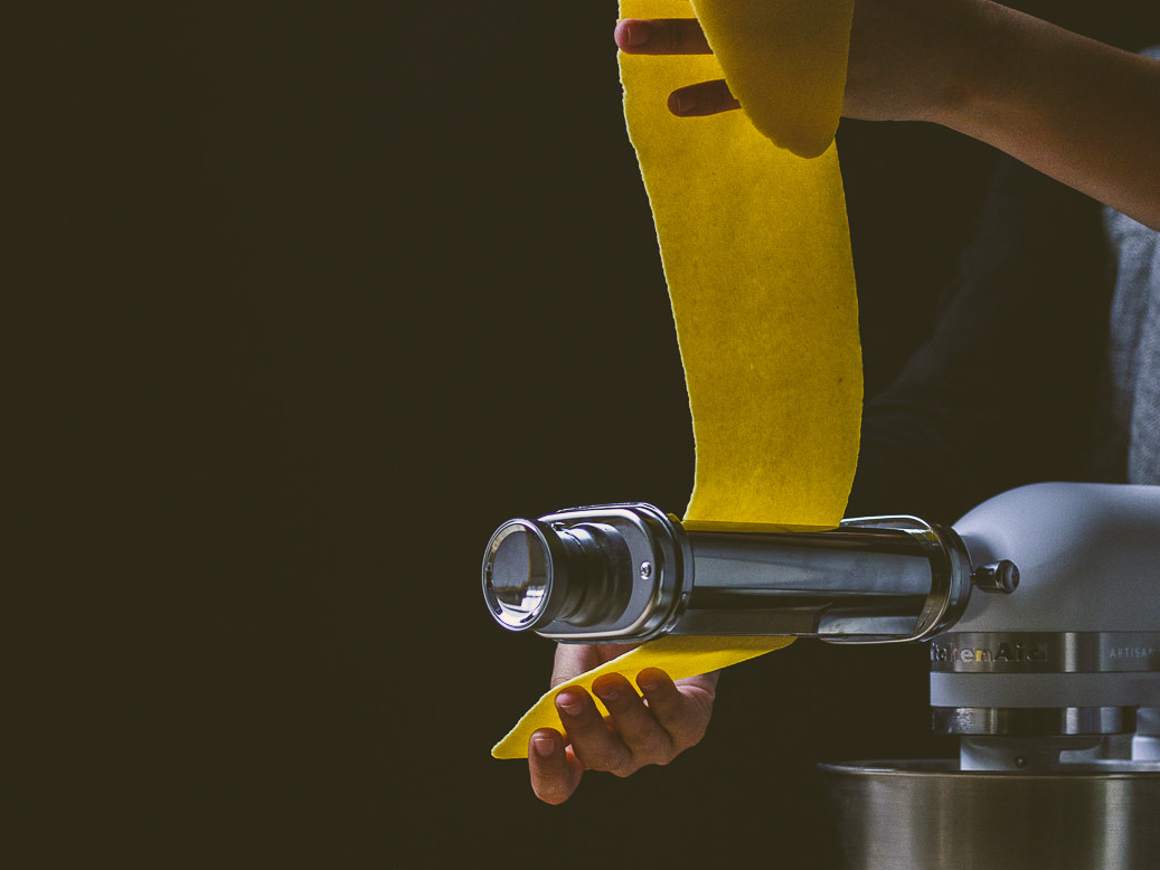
how far away is the yellow pasta sheet from the camera in this shot
(A) 0.81 metres
(B) 1.92 metres
(C) 1.25 metres
=> C
how far away is the metal roller cylinder at column 722, row 578 from the camera in this shot
(A) 2.54 metres
(B) 1.17 metres
(C) 5.53 metres
(D) 12.03 metres
=> B
how far away is point column 388, row 549 from the camera in this shot
(A) 15.03 metres
(B) 7.38 metres
(C) 1.78 metres
(D) 3.62 metres
=> C
how far away is point column 929, row 100 from the camera in this shot
(A) 2.00 metres
(B) 1.26 metres
=> B
